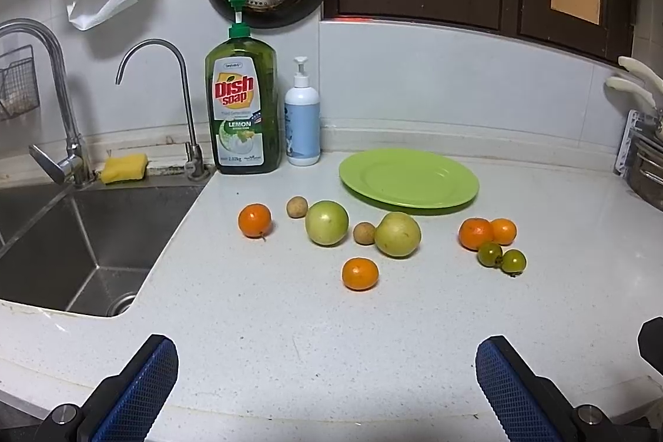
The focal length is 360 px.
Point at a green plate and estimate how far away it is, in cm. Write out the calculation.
Location: (417, 179)
Endpoints: (339, 169), (478, 187)
Size in the image = √((478 - 339)² + (187 - 169)²) = 140 px
Actual size ≈ 22.1 cm
Depth = focal length × actual size / size in the image = 360 × 22.1 / 140 = 56.8 cm
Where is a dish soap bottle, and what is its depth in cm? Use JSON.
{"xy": [241, 65], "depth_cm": 49.3}
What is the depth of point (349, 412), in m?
0.244
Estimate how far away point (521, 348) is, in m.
0.286
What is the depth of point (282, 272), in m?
0.382
